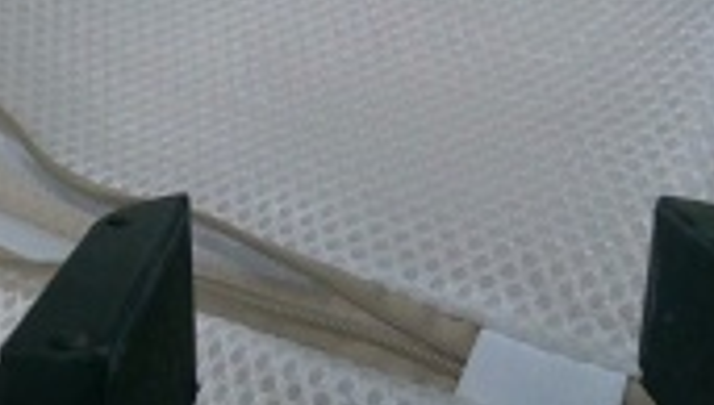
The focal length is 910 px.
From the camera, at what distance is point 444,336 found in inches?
5.99

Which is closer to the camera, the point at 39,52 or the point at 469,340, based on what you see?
the point at 469,340

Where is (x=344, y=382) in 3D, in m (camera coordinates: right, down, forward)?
(-0.002, 0.029, 0.147)

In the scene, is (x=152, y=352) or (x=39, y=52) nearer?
(x=152, y=352)

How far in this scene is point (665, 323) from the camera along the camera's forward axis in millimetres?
99

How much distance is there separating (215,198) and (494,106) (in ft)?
0.194

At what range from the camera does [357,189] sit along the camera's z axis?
0.174 m

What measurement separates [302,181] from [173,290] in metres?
0.086

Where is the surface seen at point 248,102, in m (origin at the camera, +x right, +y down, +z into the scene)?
(-0.023, -0.021, 0.192)

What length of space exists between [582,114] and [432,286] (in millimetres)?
51

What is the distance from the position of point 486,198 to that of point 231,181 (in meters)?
0.049

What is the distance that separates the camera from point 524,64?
0.190m

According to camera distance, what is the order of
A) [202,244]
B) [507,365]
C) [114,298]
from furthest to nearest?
[202,244] > [507,365] > [114,298]

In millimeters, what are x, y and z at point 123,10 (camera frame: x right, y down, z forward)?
(-55, -46, 214)

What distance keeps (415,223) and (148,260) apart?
3.38 inches

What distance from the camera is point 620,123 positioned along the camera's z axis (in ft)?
0.586

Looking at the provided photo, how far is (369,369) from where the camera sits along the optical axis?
14.9 cm

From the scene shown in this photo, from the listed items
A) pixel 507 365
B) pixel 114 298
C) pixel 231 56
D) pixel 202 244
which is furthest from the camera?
pixel 231 56

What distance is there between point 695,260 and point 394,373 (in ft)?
0.224

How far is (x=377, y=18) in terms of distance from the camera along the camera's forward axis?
203 mm

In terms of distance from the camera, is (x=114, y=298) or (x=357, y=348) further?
(x=357, y=348)

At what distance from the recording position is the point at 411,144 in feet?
0.592

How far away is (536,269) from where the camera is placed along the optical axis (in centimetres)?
15.9
